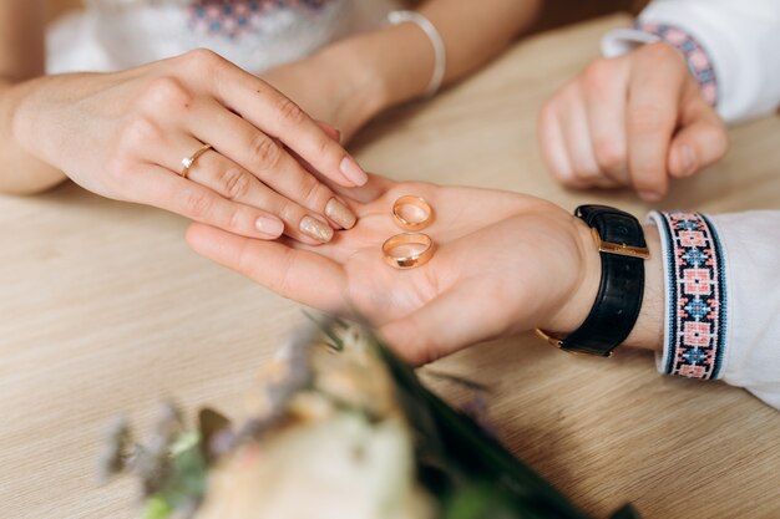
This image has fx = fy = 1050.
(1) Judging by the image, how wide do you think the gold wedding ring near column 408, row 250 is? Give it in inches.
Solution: Around 0.8 inches, I'd say.
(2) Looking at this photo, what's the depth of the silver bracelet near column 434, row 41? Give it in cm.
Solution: Roughly 62.2 centimeters from the viewpoint.
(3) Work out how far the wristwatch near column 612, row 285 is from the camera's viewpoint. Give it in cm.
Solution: It's about 42.7 centimeters away.
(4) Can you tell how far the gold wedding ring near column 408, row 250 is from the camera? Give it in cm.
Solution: 44.0 centimeters, roughly.
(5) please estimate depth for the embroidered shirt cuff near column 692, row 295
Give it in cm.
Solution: Maybe 42.6 centimeters.
